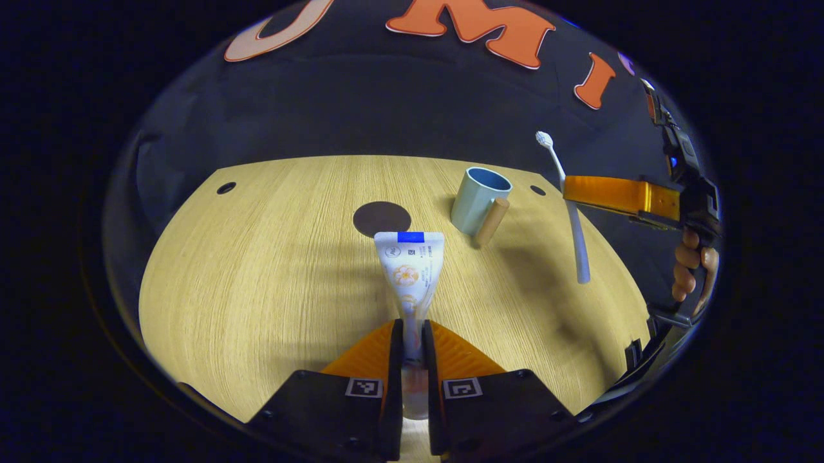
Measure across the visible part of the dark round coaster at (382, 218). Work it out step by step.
True size ~ 9.2 cm
Opposite edges: (353, 223), (408, 212)
Size in pixels = sqrt((408 - 353)**2 + (223 - 212)**2) = 56 px
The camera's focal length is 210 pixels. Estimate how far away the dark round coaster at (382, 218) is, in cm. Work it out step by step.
Depth = focal length * true size / size in pixels = 210 * 9.2 / 56 = 34.5 cm
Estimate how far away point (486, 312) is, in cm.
22.9
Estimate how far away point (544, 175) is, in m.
0.601
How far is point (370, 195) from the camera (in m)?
0.356
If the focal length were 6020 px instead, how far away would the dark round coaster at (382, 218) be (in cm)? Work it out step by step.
Depth = focal length * true size / size in pixels = 6020 * 9.2 / 56 = 989.0 cm
